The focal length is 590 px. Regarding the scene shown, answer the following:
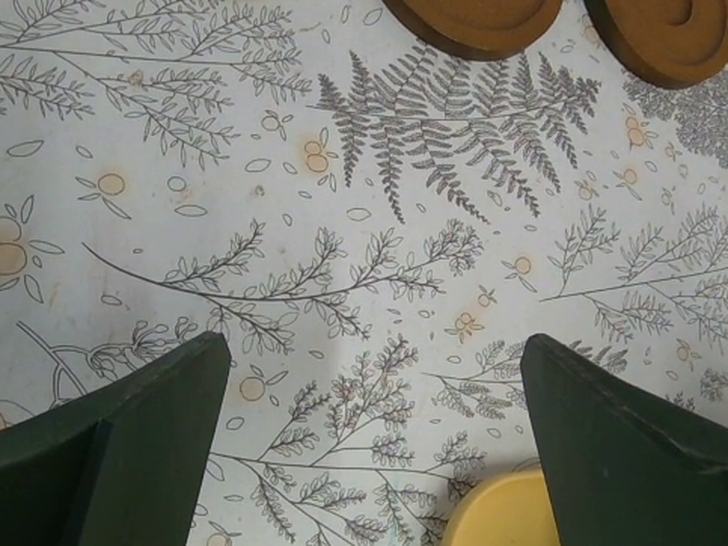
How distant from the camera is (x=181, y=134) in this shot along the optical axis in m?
0.224

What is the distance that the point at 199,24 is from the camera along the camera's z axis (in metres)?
0.233

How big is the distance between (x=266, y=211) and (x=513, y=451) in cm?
14.7

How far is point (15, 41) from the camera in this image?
8.21 inches

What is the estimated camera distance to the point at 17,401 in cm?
19.3

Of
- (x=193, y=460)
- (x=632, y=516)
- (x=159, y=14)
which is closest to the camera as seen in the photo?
(x=632, y=516)

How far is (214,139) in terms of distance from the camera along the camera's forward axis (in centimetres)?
22.8

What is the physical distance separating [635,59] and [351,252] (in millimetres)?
195

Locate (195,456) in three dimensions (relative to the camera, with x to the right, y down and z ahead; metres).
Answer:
(-0.036, 0.040, 0.128)

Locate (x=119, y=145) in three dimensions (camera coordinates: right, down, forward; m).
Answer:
(-0.088, -0.046, 0.215)

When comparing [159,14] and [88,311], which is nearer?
[88,311]

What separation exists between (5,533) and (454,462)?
20.1 cm

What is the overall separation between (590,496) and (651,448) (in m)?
0.029

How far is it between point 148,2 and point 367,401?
0.177 metres

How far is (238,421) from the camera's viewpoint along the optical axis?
216 millimetres

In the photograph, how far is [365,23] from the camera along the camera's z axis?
26.0 centimetres

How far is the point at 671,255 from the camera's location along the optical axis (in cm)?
30.6

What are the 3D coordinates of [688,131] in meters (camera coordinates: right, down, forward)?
(0.185, -0.080, 0.324)

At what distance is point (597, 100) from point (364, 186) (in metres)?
0.145

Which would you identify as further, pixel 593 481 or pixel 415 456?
pixel 415 456

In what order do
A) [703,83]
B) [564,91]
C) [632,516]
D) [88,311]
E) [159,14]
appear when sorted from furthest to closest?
[703,83] > [564,91] > [159,14] > [88,311] > [632,516]

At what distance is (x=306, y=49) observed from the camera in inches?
9.75

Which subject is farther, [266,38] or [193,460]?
[266,38]
